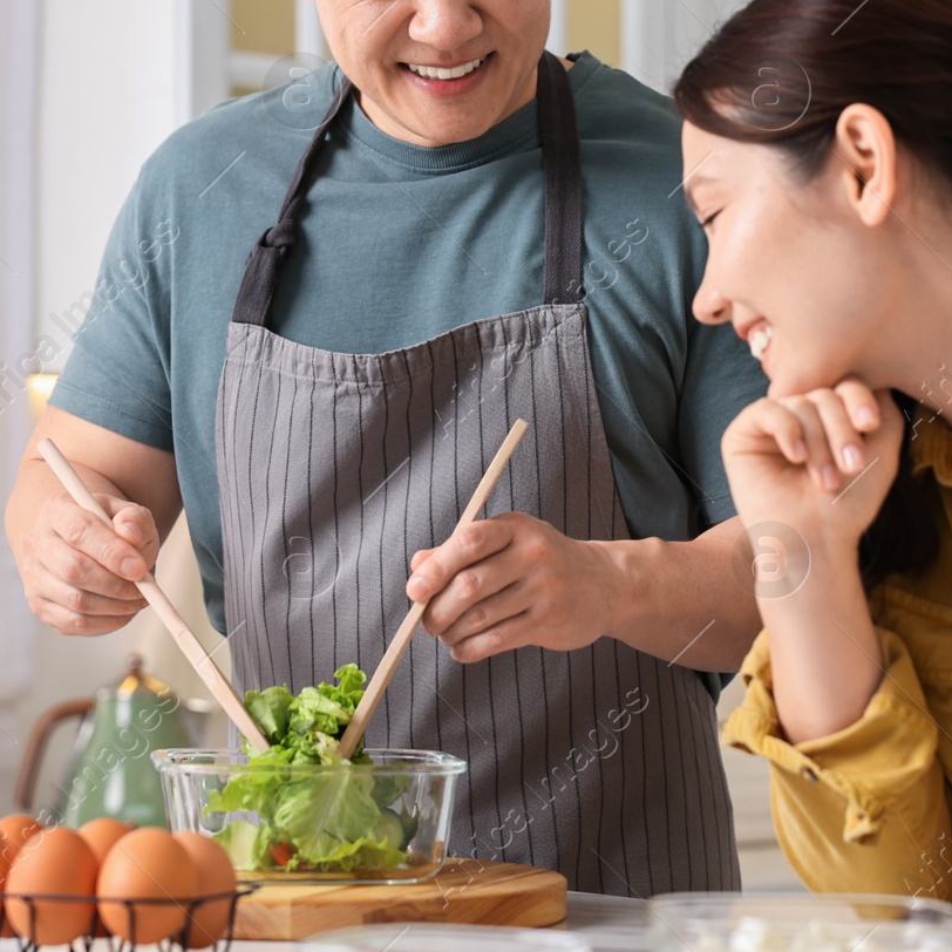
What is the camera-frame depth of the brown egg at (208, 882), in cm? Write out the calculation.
Opposite edges: (194, 830), (205, 947)
True size parallel to the image plane ≈ 6.7 cm
Size in pixels = √((205 − 194)² + (947 − 830)²) = 118 px
Focal length ≈ 1760 px
Distance = focal length × true size / size in pixels = 1760 × 6.7 / 118 = 99.9 cm
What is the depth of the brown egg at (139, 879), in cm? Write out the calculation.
Opposite edges: (144, 827), (144, 944)
True size parallel to the image plane ≈ 6.5 cm
Size in pixels = 944 − 827 = 117 px
Distance = focal length × true size / size in pixels = 1760 × 6.5 / 117 = 97.8 cm
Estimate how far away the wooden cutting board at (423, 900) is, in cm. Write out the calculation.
Opposite edges: (236, 906), (566, 889)
True size parallel to the image plane ≈ 21.5 cm
Size in pixels = √((566 − 236)² + (906 − 889)²) = 330 px
Distance = focal length × true size / size in pixels = 1760 × 21.5 / 330 = 114.7 cm
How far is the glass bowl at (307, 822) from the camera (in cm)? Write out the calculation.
Opposite edges: (167, 815), (453, 817)
True size parallel to the image plane ≈ 19.1 cm
Size in pixels = √((453 − 167)² + (817 − 815)²) = 286 px
Distance = focal length × true size / size in pixels = 1760 × 19.1 / 286 = 117.5 cm
